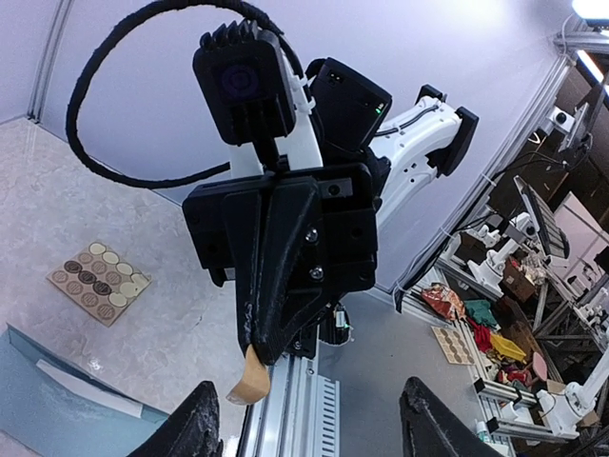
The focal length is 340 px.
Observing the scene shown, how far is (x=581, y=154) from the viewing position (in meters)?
0.402

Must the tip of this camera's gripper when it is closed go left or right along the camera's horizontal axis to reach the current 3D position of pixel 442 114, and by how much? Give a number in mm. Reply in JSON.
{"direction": "right", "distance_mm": 161}

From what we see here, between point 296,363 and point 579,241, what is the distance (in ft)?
13.963

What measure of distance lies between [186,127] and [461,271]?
3.452ft

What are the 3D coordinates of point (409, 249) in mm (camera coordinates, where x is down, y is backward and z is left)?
(48, -750, -240)

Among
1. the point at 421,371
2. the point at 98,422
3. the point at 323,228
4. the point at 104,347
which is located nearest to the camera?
the point at 323,228

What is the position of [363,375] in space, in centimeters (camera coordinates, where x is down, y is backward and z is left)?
(24.6, -52.4, -9.8)

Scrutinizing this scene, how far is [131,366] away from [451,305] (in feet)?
2.435

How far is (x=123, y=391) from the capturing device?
1.005 ft

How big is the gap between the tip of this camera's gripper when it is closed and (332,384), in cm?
42.9

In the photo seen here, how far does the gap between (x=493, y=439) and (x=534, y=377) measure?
2.076 metres

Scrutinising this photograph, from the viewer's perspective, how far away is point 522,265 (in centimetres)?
273.3

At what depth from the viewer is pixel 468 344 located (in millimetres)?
804

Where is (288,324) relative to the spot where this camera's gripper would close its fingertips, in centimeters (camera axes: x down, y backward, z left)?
(-1.3, -3.5, 0.8)

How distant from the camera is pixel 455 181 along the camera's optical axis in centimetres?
66.7

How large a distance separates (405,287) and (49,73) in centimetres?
102.3

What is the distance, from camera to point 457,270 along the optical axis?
3.785 ft

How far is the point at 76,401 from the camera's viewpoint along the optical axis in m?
0.263

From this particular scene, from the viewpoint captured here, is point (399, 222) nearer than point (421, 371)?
No

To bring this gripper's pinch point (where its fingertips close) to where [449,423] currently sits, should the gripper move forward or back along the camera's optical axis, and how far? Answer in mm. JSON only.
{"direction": "back", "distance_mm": 29}

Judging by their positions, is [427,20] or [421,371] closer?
[427,20]

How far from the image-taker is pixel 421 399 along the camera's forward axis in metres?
0.077

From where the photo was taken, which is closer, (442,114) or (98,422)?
(98,422)

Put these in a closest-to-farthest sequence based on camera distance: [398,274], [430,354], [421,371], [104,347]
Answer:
[104,347], [421,371], [430,354], [398,274]

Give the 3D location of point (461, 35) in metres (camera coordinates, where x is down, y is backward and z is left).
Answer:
(-0.372, -0.526, -0.299)

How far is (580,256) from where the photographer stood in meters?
3.047

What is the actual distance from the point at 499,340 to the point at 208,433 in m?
2.878
